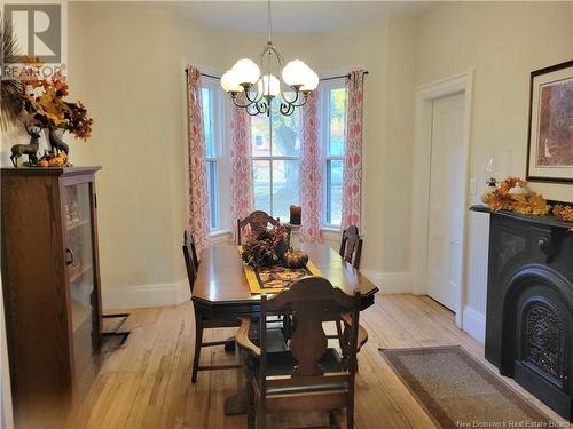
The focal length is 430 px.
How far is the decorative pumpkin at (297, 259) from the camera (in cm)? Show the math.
Edges: (284, 258), (308, 258)
Actual size ~ 15.5 cm
Size in the image = 308 - 284 = 24 px
Distance = focal length * actual size / size in the image = 430 * 15.5 / 24 = 277.7 cm
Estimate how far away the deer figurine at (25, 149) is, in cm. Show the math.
Edges: (32, 127), (32, 164)
Actual size ~ 22.3 cm
Size in the image = 164 - 127 = 37 px
Distance = focal length * actual size / size in the image = 430 * 22.3 / 37 = 259.2 cm
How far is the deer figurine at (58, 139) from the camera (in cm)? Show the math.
Edges: (54, 127), (66, 154)
Actual size ~ 19.7 cm
Size in the image = sqrt((66 - 54)**2 + (154 - 127)**2) = 30 px
Distance = focal length * actual size / size in the image = 430 * 19.7 / 30 = 282.4 cm
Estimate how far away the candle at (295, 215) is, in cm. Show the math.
Edges: (295, 205), (295, 225)
Actual size ~ 13.5 cm
Size in the image = 225 - 205 = 20 px
Distance = focal length * actual size / size in the image = 430 * 13.5 / 20 = 290.2 cm
